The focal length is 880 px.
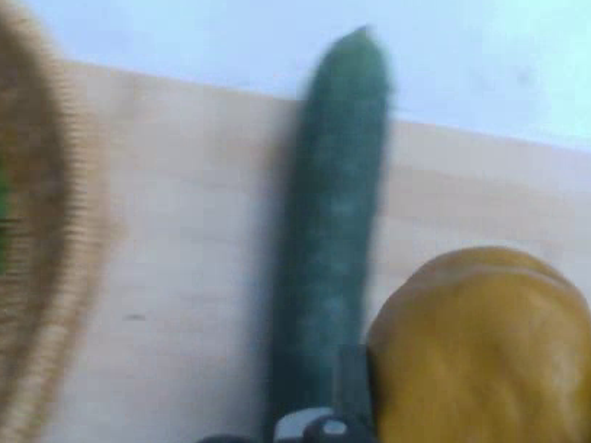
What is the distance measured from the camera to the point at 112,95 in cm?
40.3

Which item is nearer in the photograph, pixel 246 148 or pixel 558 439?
pixel 558 439

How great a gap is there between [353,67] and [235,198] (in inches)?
3.04

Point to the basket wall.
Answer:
(58,254)

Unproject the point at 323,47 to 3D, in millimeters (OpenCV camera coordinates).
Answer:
(13, -82, 412)

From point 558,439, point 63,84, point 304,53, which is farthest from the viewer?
point 304,53

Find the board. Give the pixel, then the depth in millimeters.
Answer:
(190, 326), 368 millimeters

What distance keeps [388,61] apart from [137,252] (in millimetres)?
134

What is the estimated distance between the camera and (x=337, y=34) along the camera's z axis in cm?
41.4

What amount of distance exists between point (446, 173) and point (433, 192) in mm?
11

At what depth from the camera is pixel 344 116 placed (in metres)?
0.35

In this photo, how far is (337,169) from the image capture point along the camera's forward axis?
0.35m

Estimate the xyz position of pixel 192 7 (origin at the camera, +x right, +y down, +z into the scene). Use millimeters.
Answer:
(-49, -101, 421)

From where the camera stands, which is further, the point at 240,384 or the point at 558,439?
the point at 240,384

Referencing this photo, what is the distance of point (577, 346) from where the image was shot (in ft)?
0.53

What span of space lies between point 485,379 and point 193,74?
0.926 feet

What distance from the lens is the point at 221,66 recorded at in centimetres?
41.1

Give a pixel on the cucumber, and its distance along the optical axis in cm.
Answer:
(325, 254), 34.3 cm

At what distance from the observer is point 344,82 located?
355 mm

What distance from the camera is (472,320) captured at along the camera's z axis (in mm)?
164
